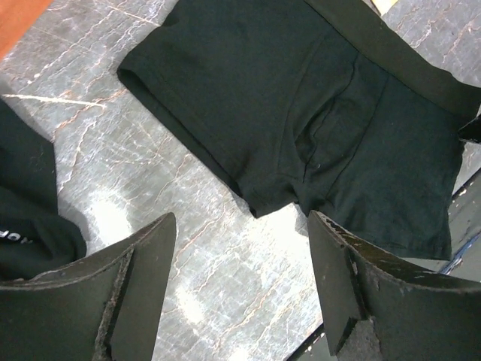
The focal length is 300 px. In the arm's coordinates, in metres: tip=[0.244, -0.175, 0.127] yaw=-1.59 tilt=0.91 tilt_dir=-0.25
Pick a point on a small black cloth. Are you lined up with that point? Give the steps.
Small black cloth: pixel (31, 203)
Where the gripper would land, going straight down: (205, 202)
Gap right in the picture: about -0.125 m
Gap up in the picture: about 0.004 m
Picture right, in the arm's axes = (cos(yaw), sin(yaw)) = (cos(-1.59), sin(-1.59)) = (-0.019, -1.000)
Picture up, in the arm's axes = (-sin(yaw), cos(yaw)) = (1.000, -0.019)
Move = gap right * picture right + gap up * picture up = -0.125 * (-0.019, -1.000) + 0.004 * (1.000, -0.019) = (0.006, 0.125) m
Goal = tip + move = (0.244, -0.175) + (0.006, 0.125) = (0.250, -0.050) m
Distance to move = sqrt(0.006^2 + 0.125^2) = 0.125 m
Lined up (within 0.02 m)? 0.125 >= 0.02, so no
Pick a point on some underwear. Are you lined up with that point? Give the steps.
Underwear: pixel (315, 112)
Where the gripper would land, going straight down: (205, 202)
Gap right in the picture: about 0.105 m
Gap up in the picture: about 0.085 m
Picture right, in the arm's axes = (cos(yaw), sin(yaw)) = (cos(-1.59), sin(-1.59)) = (-0.019, -1.000)
Picture up, in the arm's axes = (-sin(yaw), cos(yaw)) = (1.000, -0.019)
Move = gap right * picture right + gap up * picture up = 0.105 * (-0.019, -1.000) + 0.085 * (1.000, -0.019) = (0.083, -0.107) m
Goal = tip + move = (0.244, -0.175) + (0.083, -0.107) = (0.327, -0.282) m
Distance to move = sqrt(0.083^2 + (-0.107)^2) = 0.135 m
Lined up (within 0.02 m)? 0.135 >= 0.02, so no
